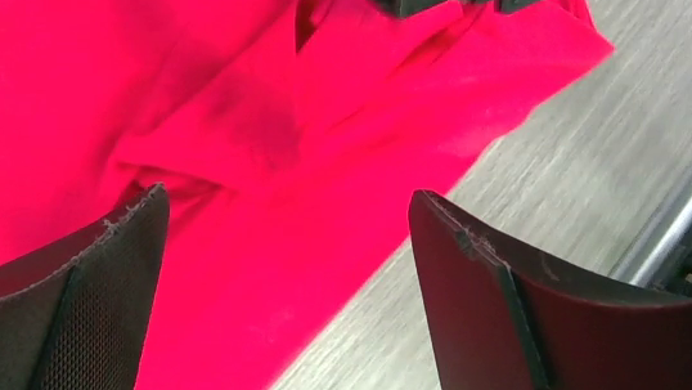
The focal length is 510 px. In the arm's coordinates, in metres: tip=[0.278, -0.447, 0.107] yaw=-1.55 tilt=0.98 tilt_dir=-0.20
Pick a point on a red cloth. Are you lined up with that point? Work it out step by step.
Red cloth: at (113, 58)
Where the gripper would land if lowered straight down: (239, 190)
Error right in the image ≈ -0.054 m
Error up in the image ≈ 0.056 m
Image right, in the arm's axes = (cos(yaw), sin(yaw)) = (cos(-1.55), sin(-1.55)) = (0.021, -1.000)
Image up, in the arm's axes = (-sin(yaw), cos(yaw)) = (1.000, 0.021)
Move = error right × image right + error up × image up = -0.054 × (0.021, -1.000) + 0.056 × (1.000, 0.021) = (0.055, 0.055) m
Goal = tip + move = (0.278, -0.447) + (0.055, 0.055) = (0.333, -0.392) m
Distance to move = √(0.055² + 0.055²) = 0.078 m
Lined up (within 0.02 m)? 0.078 ≥ 0.02, so no
